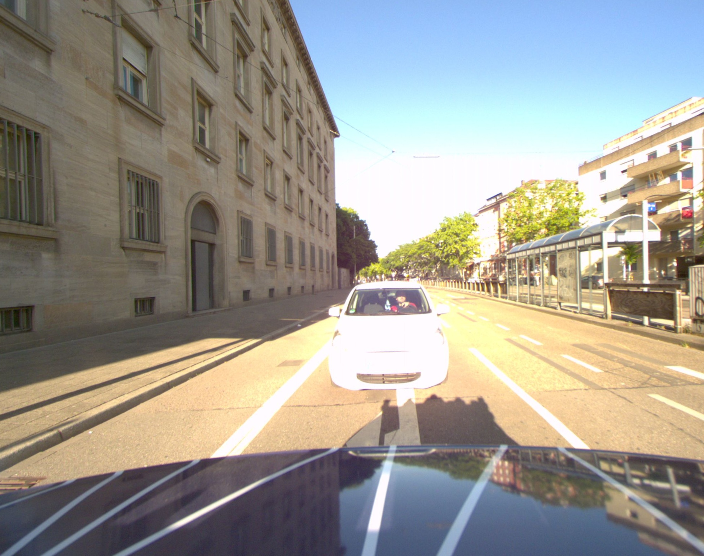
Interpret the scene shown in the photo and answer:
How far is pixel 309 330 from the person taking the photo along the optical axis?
11.3m

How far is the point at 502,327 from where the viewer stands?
9472 millimetres

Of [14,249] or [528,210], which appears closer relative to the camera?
[14,249]

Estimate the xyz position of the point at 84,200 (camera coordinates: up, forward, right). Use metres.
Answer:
(1.85, 8.83, -6.33)

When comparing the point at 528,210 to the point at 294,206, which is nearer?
the point at 294,206

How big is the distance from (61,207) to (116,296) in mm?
2463

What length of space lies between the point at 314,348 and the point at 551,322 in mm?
7652

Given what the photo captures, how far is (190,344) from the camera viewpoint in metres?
8.64

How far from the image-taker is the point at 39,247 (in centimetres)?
783

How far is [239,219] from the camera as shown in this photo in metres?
16.4

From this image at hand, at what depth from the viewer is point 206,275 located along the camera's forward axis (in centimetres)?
1422

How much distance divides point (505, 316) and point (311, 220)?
2110cm

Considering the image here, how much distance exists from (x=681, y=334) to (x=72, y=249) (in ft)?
46.0

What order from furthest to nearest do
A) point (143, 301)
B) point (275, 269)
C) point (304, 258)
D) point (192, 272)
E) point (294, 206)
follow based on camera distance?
1. point (304, 258)
2. point (294, 206)
3. point (275, 269)
4. point (192, 272)
5. point (143, 301)

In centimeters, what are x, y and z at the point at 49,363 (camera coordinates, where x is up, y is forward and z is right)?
(-161, 692, -558)

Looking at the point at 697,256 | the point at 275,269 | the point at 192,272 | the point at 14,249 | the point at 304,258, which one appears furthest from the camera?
the point at 697,256

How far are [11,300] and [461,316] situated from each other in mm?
12355

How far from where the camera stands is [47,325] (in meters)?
7.92

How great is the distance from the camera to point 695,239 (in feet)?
85.8

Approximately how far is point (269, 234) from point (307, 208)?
9.49m

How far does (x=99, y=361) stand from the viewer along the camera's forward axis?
706 cm

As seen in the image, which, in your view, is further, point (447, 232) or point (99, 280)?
point (447, 232)

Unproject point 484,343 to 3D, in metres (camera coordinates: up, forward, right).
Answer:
(-1.58, 7.56, 3.24)
